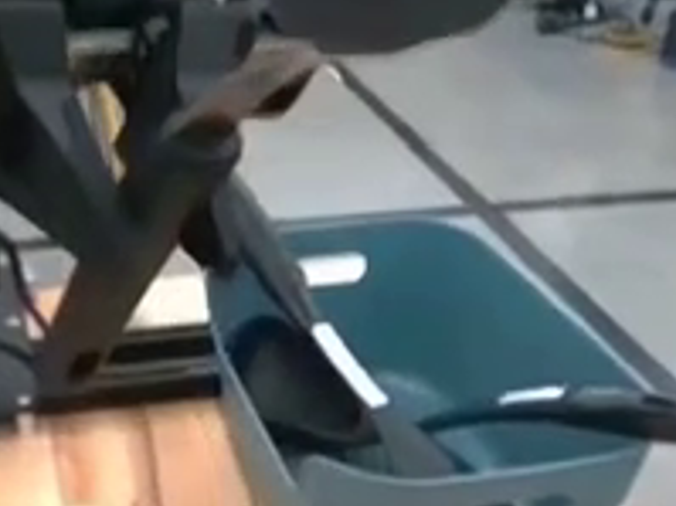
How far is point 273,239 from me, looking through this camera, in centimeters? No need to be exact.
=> In camera coordinates, point 273,239 has a depth of 70 cm.
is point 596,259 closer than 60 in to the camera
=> no
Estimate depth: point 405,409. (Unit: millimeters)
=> Along the camera's viewing axis, point 405,409 is 748 mm out.
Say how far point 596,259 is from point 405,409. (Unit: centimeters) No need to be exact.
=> Point 596,259 and point 405,409 are 237 cm apart.
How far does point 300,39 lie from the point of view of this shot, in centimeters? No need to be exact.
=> The camera is separated from point 300,39 by 21 cm.
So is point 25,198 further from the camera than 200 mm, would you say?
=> yes
